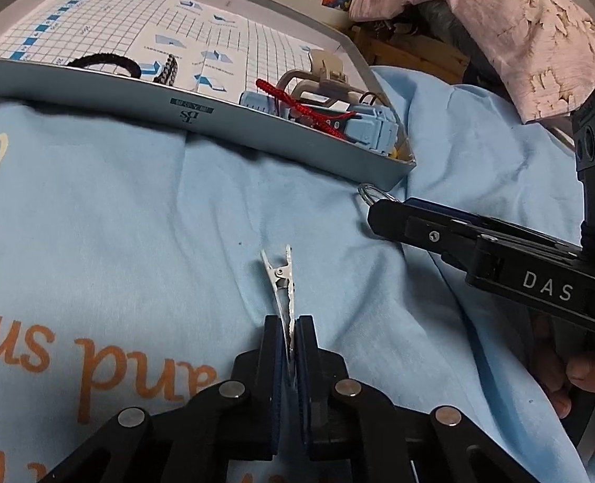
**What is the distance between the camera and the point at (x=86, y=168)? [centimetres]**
11.7

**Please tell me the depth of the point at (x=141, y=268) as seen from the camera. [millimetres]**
94

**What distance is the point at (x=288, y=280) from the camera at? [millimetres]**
127

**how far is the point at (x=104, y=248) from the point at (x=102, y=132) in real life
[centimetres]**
7.8

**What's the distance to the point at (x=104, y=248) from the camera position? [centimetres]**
9.5

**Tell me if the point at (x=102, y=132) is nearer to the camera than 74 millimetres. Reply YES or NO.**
NO.

